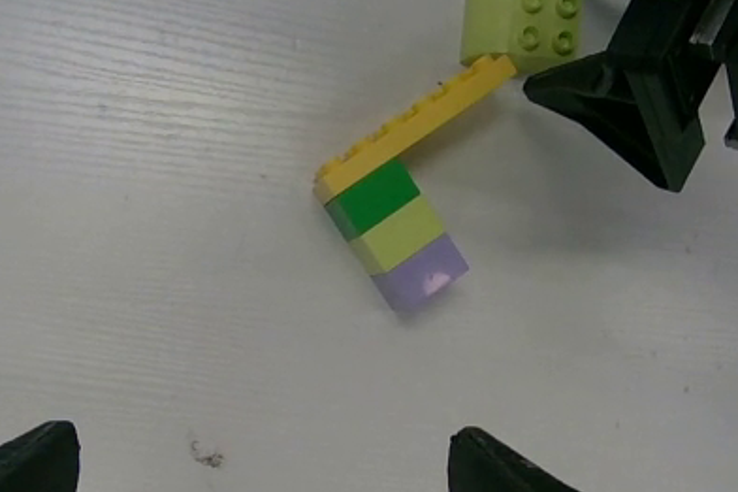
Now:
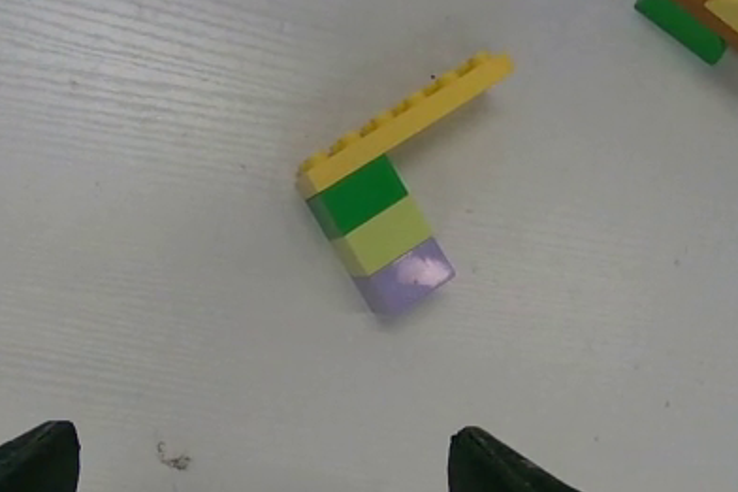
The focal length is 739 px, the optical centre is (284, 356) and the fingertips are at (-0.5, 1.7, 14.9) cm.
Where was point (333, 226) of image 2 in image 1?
[350, 228]
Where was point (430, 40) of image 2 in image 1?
[434, 47]
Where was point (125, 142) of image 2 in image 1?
[151, 158]
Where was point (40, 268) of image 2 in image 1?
[75, 280]
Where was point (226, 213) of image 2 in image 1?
[249, 221]
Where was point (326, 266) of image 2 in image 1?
[345, 266]
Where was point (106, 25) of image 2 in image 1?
[131, 51]
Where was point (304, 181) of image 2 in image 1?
[320, 187]
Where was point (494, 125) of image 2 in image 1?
[500, 124]
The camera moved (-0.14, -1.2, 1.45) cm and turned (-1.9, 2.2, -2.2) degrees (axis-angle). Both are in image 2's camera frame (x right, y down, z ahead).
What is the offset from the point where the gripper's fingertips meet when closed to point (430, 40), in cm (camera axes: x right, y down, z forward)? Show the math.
Match in image 1: (434, 47)
Lens distortion: small, but the parallax is too slight for a reliable depth
Estimated depth ≈ 31.6 cm
Right of the camera = (x - centre x) × depth / focal length = (430 - 284) × 31.6 / 739 = 6.2 cm
Down from the camera = (y - centre y) × depth / focal length = (40 - 356) × 31.6 / 739 = -13.5 cm
Offset = (right, down, depth) - fingertips = (6.2, -13.5, 31.6) - (-0.5, 1.7, 14.9) = (6.7, -15.2, 16.7) cm
Between the fingers? no
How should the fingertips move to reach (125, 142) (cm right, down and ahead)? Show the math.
Match in image 1: (151, 158)
Lens distortion: small
Without the rotation = (151, 158) rotated by (1.9, -2.2, 2.2) degrees = (128, 124)
Shift in y = 124 - 142 = -18 px
Pixels from centre = 124 - 356 = -232 px
Depth = (focal length × move down - pixels from centre × move ahead) / shift = (739 × (-1.2) - (-232) × 1.45) / (-18) = (-886.8 - (-336.4)) / (-18) = -550.4 / (-18) = 30.6 cm
Right of the camera = (x - centre x) × depth / focal length = (125 - 284) × 30.6 / 739 = -6.6 cm
Down from the camera = (y - centre y) × depth / focal length = (142 - 356) × 30.6 / 739 = -8.9 cm
Offset = (right, down, depth) - fingertips = (-6.6, -8.9, 30.6) - (-0.5, 1.7, 14.9) = (-6.1, -10.6, 15.7) cm
Between the fingers? no
